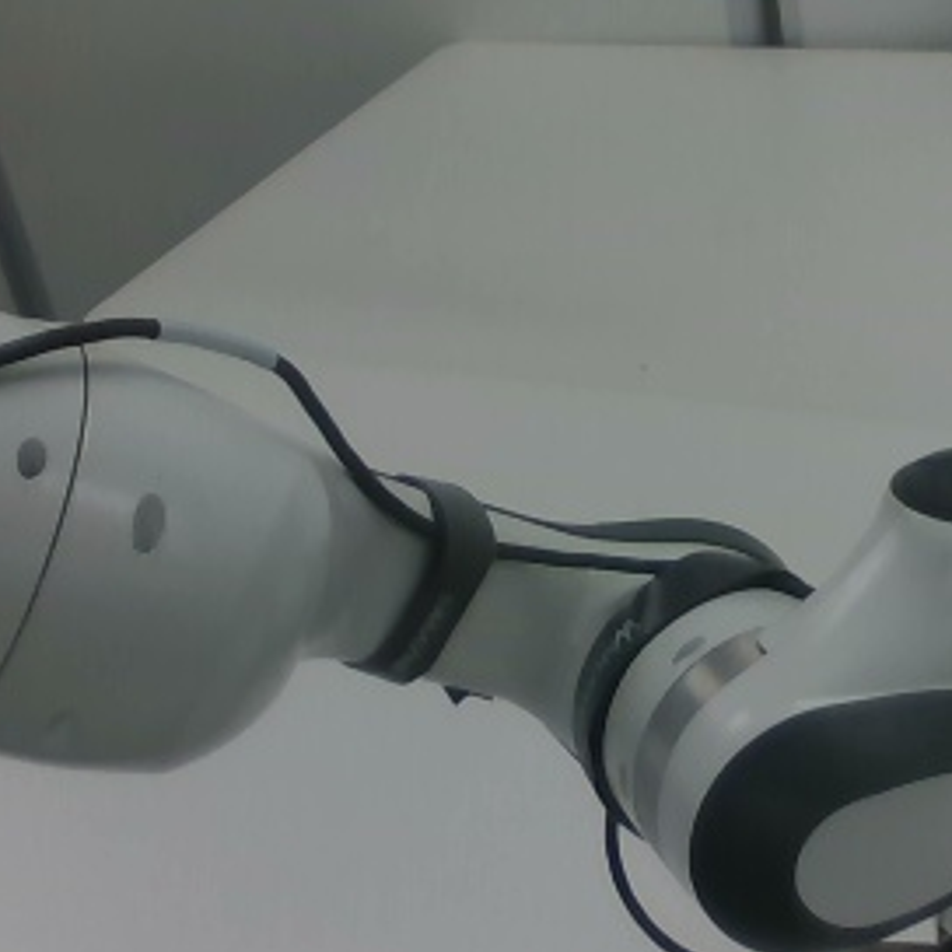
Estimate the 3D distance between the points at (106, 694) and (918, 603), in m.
0.24
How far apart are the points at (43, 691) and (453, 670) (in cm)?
20.3
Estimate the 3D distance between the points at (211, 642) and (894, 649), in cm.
21.1
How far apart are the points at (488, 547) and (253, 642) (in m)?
0.16
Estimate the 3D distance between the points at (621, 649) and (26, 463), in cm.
24.2
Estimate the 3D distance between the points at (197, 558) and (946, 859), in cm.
24.8
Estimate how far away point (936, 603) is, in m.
0.63
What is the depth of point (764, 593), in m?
0.69
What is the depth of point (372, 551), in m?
0.65
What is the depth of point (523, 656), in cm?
70.5
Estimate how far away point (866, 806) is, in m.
0.61
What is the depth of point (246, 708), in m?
0.55
